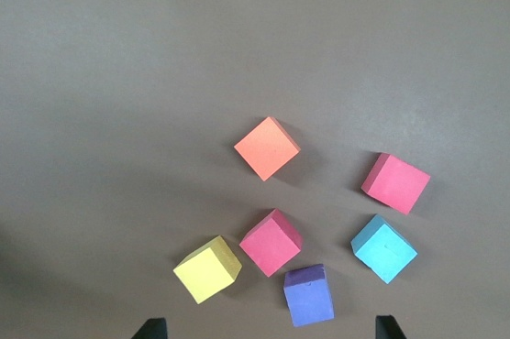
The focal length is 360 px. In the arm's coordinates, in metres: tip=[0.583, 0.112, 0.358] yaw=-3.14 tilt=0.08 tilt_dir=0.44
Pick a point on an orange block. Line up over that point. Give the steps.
Orange block: at (268, 147)
Going straight down, the gripper lands at: (303, 195)
Offset right in the picture ≈ -0.042 m
Offset up in the picture ≈ 0.073 m
Picture right, in the arm's axes = (cos(yaw), sin(yaw)) = (cos(-3.14), sin(-3.14)) = (-1.000, -0.002)
Picture up, in the arm's axes = (-sin(yaw), cos(yaw)) = (0.002, -1.000)
Move = offset right × picture right + offset up × picture up = -0.042 × (-1.000, -0.002) + 0.073 × (0.002, -1.000) = (0.042, -0.073) m
New position = tip + move = (0.583, 0.112) + (0.042, -0.073) = (0.625, 0.039) m
Length of the move = √(0.042² + (-0.073)²) = 0.084 m
Lined up already (within 0.02 m)? 0.084 ≥ 0.02, so no
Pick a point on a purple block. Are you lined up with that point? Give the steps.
Purple block: at (306, 289)
Going straight down, the gripper lands at: (303, 195)
Offset right in the picture ≈ 0.005 m
Offset up in the picture ≈ -0.119 m
Picture right, in the arm's axes = (cos(yaw), sin(yaw)) = (cos(-3.14), sin(-3.14)) = (-1.000, -0.002)
Picture up, in the arm's axes = (-sin(yaw), cos(yaw)) = (0.002, -1.000)
Move = offset right × picture right + offset up × picture up = 0.005 × (-1.000, -0.002) + (-0.119) × (0.002, -1.000) = (-0.005, 0.119) m
New position = tip + move = (0.583, 0.112) + (-0.005, 0.119) = (0.578, 0.231) m
Length of the move = √((-0.005)² + 0.119²) = 0.119 m
Lined up (within 0.02 m)? 0.119 ≥ 0.02, so no
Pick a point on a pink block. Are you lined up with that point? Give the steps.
Pink block: at (273, 241)
Going straight down, the gripper lands at: (303, 195)
Offset right in the picture ≈ -0.038 m
Offset up in the picture ≈ -0.052 m
Picture right, in the arm's axes = (cos(yaw), sin(yaw)) = (cos(-3.14), sin(-3.14)) = (-1.000, -0.002)
Picture up, in the arm's axes = (-sin(yaw), cos(yaw)) = (0.002, -1.000)
Move = offset right × picture right + offset up × picture up = -0.038 × (-1.000, -0.002) + (-0.052) × (0.002, -1.000) = (0.038, 0.052) m
New position = tip + move = (0.583, 0.112) + (0.038, 0.052) = (0.621, 0.164) m
Length of the move = √(0.038² + 0.052²) = 0.064 m
Lined up (within 0.02 m)? 0.064 ≥ 0.02, so no
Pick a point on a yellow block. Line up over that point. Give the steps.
Yellow block: at (208, 268)
Going straight down, the gripper lands at: (303, 195)
Offset right in the picture ≈ -0.128 m
Offset up in the picture ≈ -0.091 m
Picture right, in the arm's axes = (cos(yaw), sin(yaw)) = (cos(-3.14), sin(-3.14)) = (-1.000, -0.002)
Picture up, in the arm's axes = (-sin(yaw), cos(yaw)) = (0.002, -1.000)
Move = offset right × picture right + offset up × picture up = -0.128 × (-1.000, -0.002) + (-0.091) × (0.002, -1.000) = (0.128, 0.091) m
New position = tip + move = (0.583, 0.112) + (0.128, 0.091) = (0.711, 0.203) m
Length of the move = √(0.128² + 0.091²) = 0.157 m
Lined up already (within 0.02 m)? 0.157 ≥ 0.02, so no
